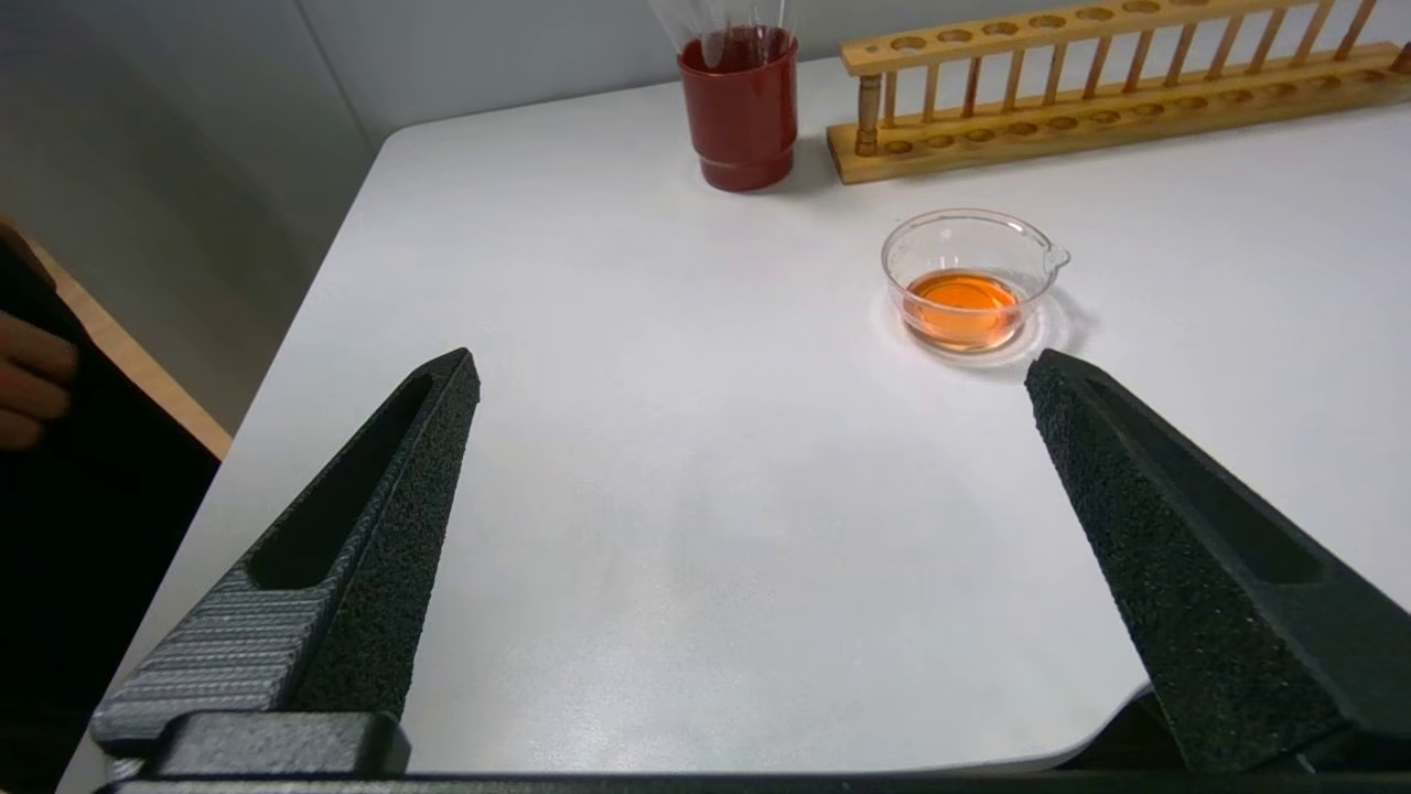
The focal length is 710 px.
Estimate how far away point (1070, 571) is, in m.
0.288
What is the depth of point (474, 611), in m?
0.315
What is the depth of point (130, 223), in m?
0.778
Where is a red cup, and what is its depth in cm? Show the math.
Position in the image: (742, 95)
Edge pixels: (687, 109), (796, 109)
Span in pixels = 796 - 687 = 109 px
True span: about 7.5 cm
Distance from the camera = focal length * true span / span in pixels = 710 * 7.5 / 109 = 48.9 cm
